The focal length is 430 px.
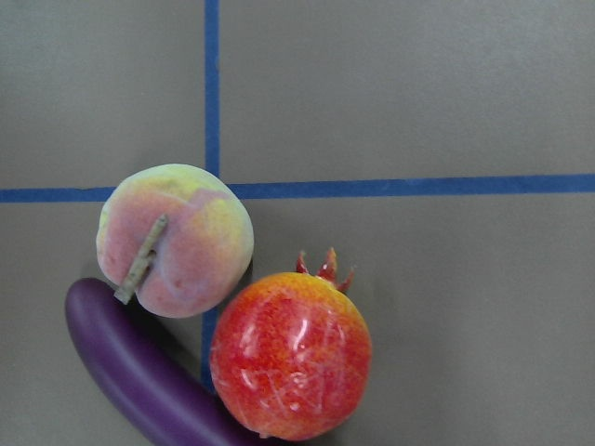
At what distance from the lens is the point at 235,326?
0.185m

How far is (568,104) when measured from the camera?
0.212m

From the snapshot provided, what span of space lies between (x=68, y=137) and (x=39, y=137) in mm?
25

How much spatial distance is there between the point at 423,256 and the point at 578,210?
0.075m

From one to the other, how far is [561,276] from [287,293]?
13.1 centimetres

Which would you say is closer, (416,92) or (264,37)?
(416,92)

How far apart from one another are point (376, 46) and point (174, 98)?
12.9 cm

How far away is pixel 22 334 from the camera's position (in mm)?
284

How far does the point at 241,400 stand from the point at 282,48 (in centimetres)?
19.7

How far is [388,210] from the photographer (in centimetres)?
22.8

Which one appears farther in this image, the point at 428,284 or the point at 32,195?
the point at 32,195

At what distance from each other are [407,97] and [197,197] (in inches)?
4.95

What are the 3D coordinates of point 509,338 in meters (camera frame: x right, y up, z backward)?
(0.102, -0.056, -0.206)

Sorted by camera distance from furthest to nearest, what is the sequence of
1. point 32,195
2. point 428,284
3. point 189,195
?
point 32,195 → point 428,284 → point 189,195

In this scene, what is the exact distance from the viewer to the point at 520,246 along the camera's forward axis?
20.9 cm

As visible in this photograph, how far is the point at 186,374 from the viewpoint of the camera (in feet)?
0.761

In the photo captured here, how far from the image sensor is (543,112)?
21.4 centimetres

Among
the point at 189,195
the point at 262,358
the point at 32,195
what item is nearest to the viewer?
the point at 262,358

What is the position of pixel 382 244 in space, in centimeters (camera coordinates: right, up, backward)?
(4.5, -1.2, -22.7)

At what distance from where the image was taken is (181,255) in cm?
18.8

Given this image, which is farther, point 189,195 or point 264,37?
point 264,37

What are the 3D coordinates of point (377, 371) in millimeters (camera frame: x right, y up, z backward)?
(41, -77, -219)

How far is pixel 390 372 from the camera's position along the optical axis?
218 mm
